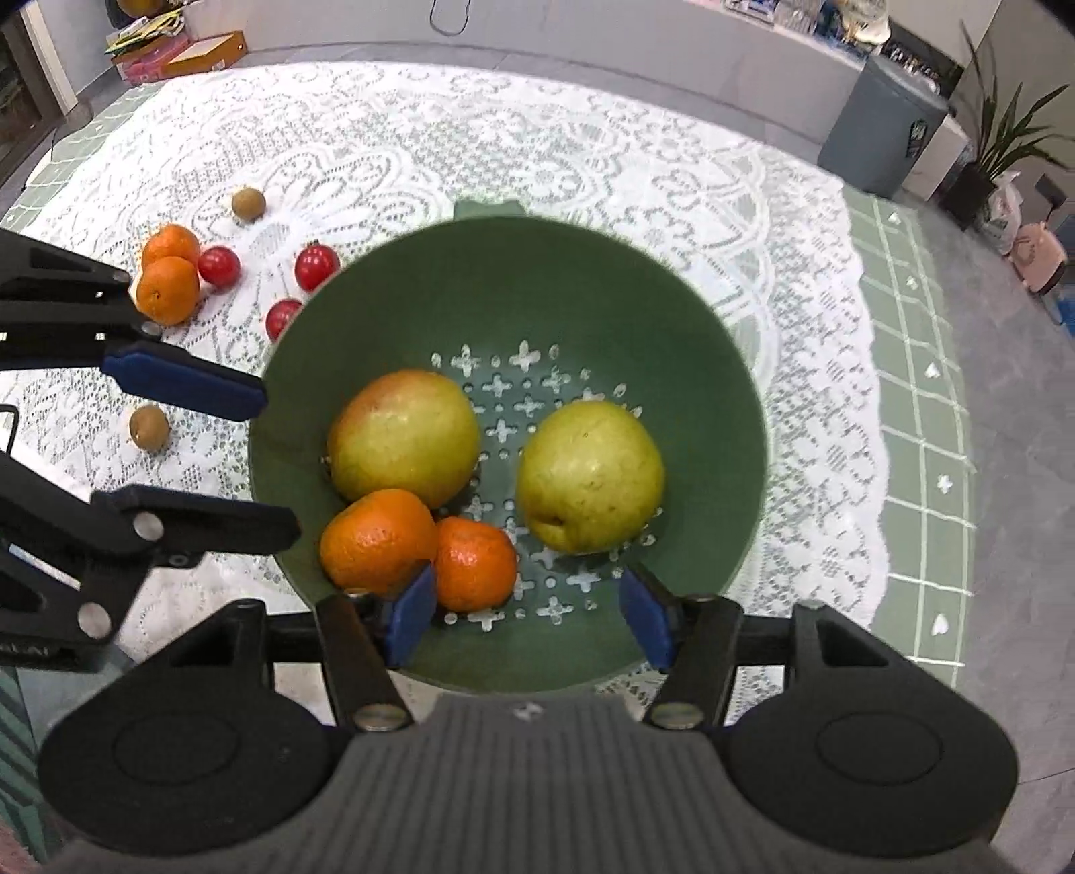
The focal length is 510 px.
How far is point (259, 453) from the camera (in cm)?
16.7
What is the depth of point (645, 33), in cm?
102.1
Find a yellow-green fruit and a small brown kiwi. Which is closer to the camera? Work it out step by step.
Yellow-green fruit: pixel (591, 471), depth ≈ 19.2 cm
Small brown kiwi: pixel (151, 429), depth ≈ 23.0 cm
Depths: 19.2 < 23.0
Closer: yellow-green fruit
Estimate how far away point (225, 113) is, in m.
0.39
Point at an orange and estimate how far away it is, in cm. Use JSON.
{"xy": [375, 544], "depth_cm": 16.8}
